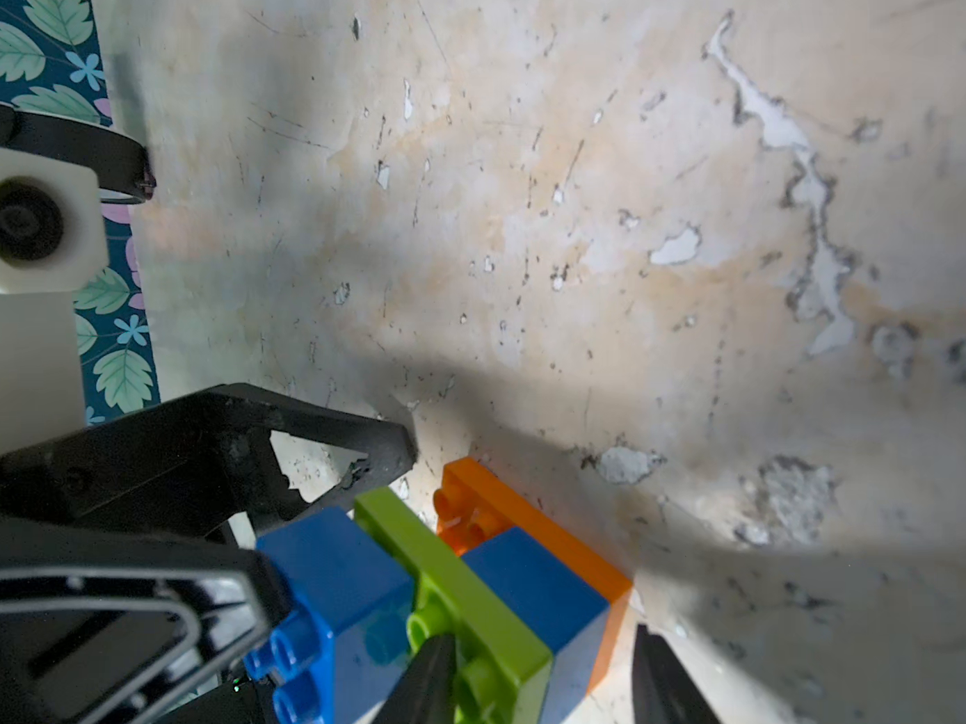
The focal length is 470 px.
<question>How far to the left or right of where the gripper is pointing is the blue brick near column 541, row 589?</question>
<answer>2 mm right</answer>
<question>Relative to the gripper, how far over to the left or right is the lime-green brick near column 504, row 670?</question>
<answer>5 mm left</answer>
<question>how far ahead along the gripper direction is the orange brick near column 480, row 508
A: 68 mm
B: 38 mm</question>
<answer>B: 38 mm</answer>
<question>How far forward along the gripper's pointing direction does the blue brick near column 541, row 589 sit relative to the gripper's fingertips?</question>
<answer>11 mm</answer>
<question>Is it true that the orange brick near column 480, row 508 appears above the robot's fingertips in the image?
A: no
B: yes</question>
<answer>B: yes</answer>
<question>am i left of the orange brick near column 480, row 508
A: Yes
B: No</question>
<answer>B: No</answer>
